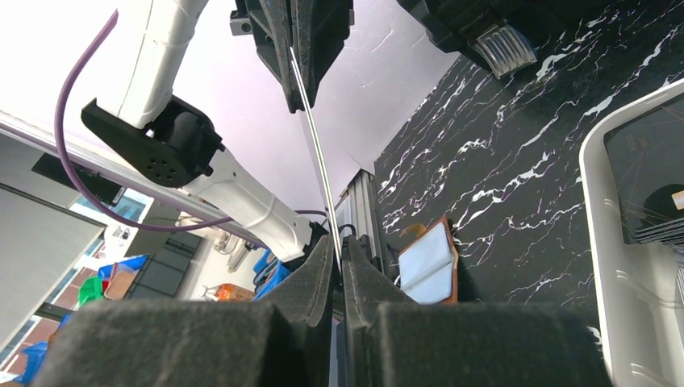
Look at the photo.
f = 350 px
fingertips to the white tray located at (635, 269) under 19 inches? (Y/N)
Y
